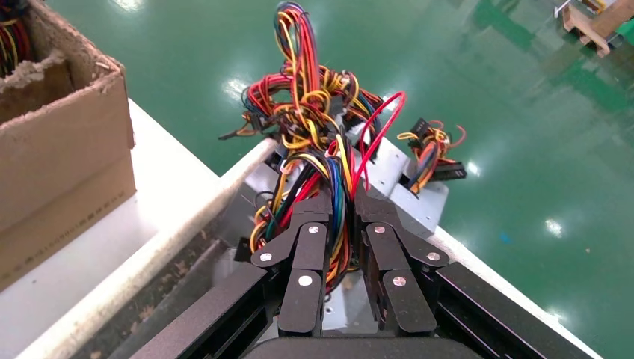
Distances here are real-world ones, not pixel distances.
the spot at pixel 81,108 distance from the spot at pixel 63,56 ... 0.086 m
the spot at pixel 171,265 / the spot at pixel 342,95 distance ... 0.261 m
range to the spot at pixel 342,95 ... 0.323 m
Euclidean the spot at pixel 47,66–the spot at pixel 446,172 ... 0.470 m
camera proximity the spot at pixel 164,213 vs the spot at pixel 63,56 ... the spot at pixel 63,56
measured depth of the spot at pixel 171,265 ... 0.360 m
